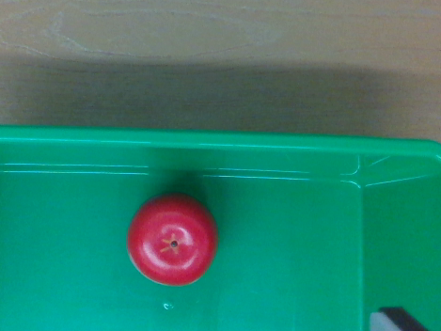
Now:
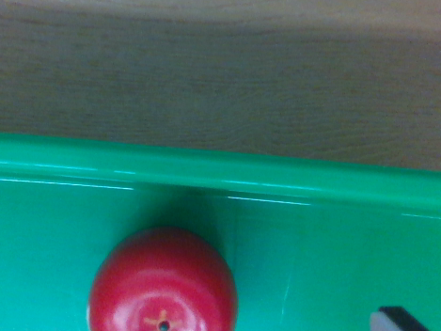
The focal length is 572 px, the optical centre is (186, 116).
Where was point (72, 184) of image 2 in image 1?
[110, 173]
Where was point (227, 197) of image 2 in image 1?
[211, 175]
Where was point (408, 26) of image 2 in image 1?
[318, 61]
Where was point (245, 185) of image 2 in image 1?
[214, 147]
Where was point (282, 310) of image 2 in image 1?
[250, 248]
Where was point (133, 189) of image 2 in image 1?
[150, 173]
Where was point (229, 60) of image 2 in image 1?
[206, 88]
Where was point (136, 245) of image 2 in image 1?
[154, 202]
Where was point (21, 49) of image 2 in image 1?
[73, 88]
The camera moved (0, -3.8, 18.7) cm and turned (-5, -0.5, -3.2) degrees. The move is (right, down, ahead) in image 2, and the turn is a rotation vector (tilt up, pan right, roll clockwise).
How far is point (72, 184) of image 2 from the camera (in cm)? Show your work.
In image 1: (110, 173)
Lens distortion: small
Corrected for the turn = (110, 173) rotated by (5, 0.5, 3.2) degrees = (114, 119)
Shift in y = 119 - 184 = -65 px
Pixels from centre = 119 - 116 = 3 px
Depth = (focal length * move down - pixels from centre * move ahead) / shift = (572 * (-3.8) - 3 * 18.7) / (-65) = (-2173.6 - 56.1) / (-65) = -2229.7 / (-65) = 34.3 cm
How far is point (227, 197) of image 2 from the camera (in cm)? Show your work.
In image 1: (211, 175)
Lens distortion: small
Corrected for the turn = (211, 175) rotated by (5, 0.5, 3.2) degrees = (214, 126)
Shift in y = 126 - 197 = -71 px
Pixels from centre = 126 - 116 = 10 px
Depth = (focal length * move down - pixels from centre * move ahead) / shift = (572 * (-3.8) - 10 * 18.7) / (-71) = (-2173.6 - 187) / (-71) = -2360.6 / (-71) = 33.2 cm
